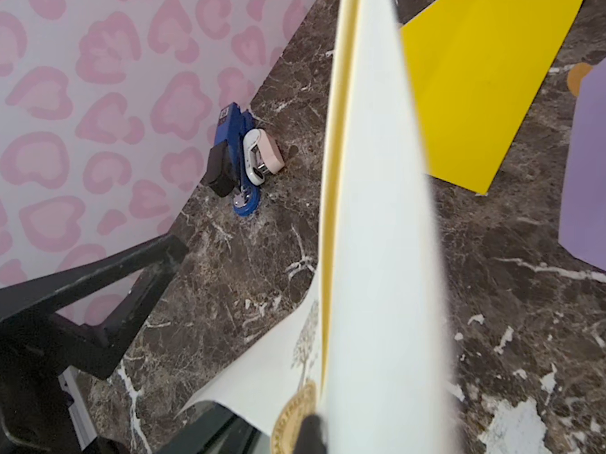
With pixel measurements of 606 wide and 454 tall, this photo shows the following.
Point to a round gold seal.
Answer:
[290, 429]

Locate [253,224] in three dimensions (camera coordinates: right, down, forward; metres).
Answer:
(-0.057, -0.005, 0.549)

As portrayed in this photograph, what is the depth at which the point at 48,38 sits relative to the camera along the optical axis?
521 millimetres

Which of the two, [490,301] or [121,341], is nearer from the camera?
[121,341]

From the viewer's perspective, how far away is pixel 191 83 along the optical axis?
636 millimetres

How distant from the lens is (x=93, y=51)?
551 mm

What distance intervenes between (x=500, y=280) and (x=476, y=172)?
0.309ft

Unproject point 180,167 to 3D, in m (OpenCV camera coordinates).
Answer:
(-0.174, -0.083, 0.675)

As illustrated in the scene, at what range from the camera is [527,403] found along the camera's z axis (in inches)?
12.72

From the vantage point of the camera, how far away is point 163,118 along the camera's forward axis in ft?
2.08

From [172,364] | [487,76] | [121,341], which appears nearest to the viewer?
[121,341]

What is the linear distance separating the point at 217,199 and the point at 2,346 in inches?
16.48

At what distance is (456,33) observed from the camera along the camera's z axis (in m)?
0.47

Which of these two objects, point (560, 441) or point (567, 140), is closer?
point (560, 441)

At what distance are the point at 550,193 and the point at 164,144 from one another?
1.605ft

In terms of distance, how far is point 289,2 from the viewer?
0.67 meters

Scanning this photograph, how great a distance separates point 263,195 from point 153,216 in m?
0.21

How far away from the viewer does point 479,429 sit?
0.34 metres
